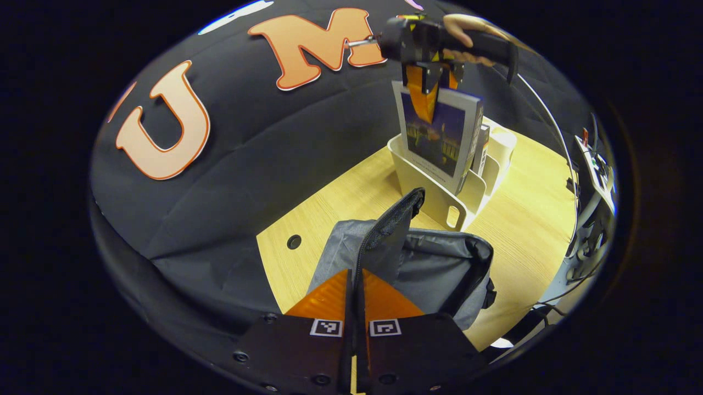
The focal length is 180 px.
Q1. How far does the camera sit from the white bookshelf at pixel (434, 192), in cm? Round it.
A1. That's 35 centimeters.

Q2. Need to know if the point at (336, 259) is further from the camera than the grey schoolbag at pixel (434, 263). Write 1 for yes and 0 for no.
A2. 1

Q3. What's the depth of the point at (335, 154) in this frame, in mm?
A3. 573 millimeters, roughly.

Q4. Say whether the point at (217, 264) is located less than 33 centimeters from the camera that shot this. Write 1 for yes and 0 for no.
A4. 0

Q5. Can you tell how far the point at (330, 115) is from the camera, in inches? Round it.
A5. About 18 inches.

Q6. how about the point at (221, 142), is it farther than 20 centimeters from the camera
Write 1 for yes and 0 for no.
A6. 1

